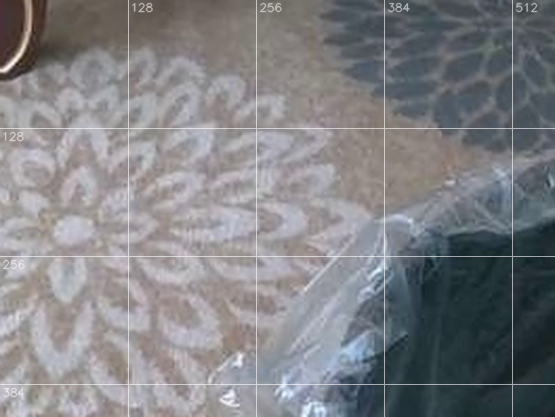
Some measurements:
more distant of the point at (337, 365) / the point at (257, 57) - the point at (257, 57)
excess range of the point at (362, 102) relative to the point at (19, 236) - 0.114 meters
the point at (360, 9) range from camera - 0.844 meters
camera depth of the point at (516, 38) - 0.816 meters
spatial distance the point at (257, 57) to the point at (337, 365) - 0.638 meters
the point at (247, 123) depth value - 0.726 meters
